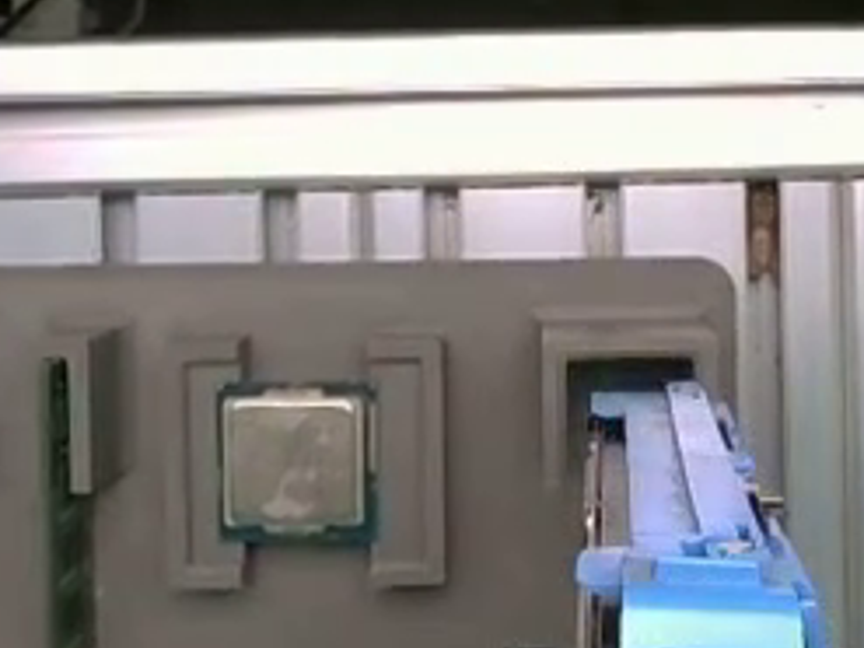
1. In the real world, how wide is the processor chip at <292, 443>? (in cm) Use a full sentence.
The span of the processor chip at <292, 443> from edge to edge is 3.4cm.
